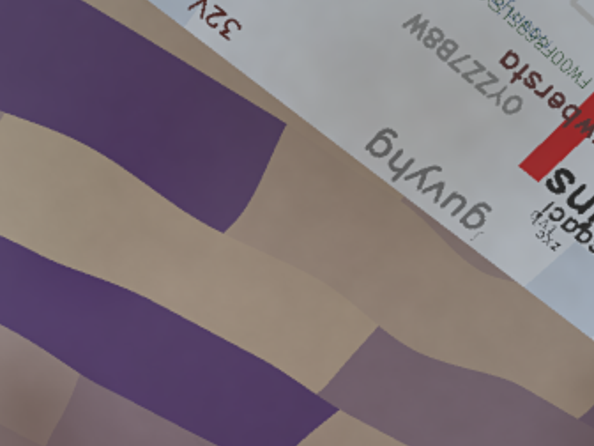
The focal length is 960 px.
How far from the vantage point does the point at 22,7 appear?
0.301 ft

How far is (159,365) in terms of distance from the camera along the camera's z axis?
0.112 meters

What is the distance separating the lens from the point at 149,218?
102 mm

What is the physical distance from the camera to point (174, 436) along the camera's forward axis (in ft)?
0.384

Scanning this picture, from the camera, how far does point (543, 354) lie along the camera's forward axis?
104 mm

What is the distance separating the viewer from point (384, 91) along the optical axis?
90 millimetres
